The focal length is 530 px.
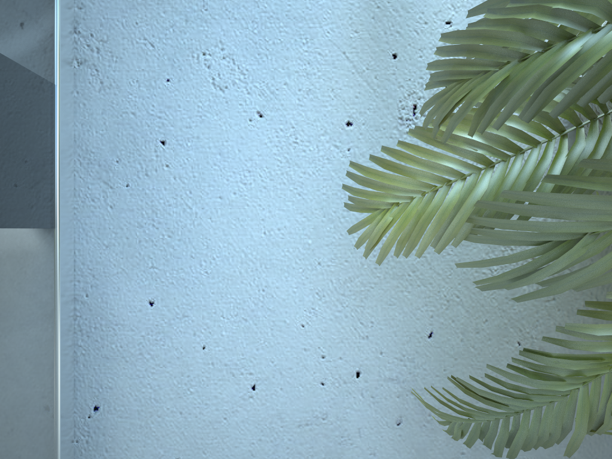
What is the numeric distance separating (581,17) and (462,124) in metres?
0.19

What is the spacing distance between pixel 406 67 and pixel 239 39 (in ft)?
1.02

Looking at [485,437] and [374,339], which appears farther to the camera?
[374,339]

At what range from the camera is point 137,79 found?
0.98 m

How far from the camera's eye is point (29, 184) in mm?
830

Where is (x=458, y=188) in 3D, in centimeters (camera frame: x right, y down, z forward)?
(17, -4, 58)

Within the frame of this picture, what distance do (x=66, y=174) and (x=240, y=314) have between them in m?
0.40

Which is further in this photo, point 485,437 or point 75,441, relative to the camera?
point 75,441

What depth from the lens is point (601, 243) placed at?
475mm

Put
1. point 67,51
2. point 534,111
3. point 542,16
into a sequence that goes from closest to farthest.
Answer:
point 542,16
point 534,111
point 67,51

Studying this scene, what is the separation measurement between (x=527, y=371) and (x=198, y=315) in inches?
23.2

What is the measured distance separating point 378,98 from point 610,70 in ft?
2.10

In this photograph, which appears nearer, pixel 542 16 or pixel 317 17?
pixel 542 16

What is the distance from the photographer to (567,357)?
564mm

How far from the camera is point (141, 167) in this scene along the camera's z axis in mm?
979

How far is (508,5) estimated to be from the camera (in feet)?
1.42

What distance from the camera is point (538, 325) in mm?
980

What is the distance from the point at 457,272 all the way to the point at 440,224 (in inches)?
16.7

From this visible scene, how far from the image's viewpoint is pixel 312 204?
3.21 feet

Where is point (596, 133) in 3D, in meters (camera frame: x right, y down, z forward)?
(0.29, -0.09, 0.52)

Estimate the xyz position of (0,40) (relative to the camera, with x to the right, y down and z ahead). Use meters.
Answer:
(-0.43, -0.27, 0.75)

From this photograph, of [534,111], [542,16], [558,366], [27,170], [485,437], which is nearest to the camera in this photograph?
[542,16]

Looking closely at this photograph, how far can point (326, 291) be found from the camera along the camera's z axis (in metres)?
0.98
